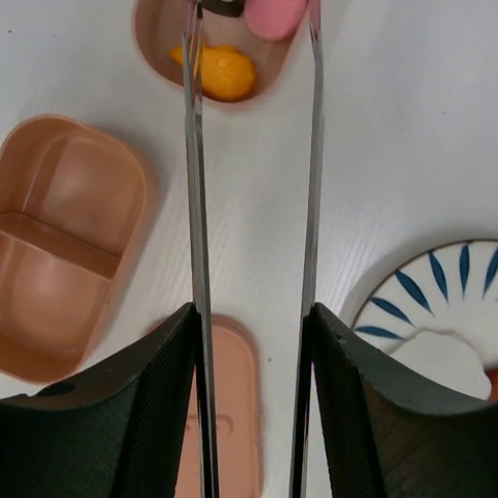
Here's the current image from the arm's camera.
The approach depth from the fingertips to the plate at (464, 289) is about 10.2 centimetres.
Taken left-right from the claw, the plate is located 16.4 centimetres to the right.
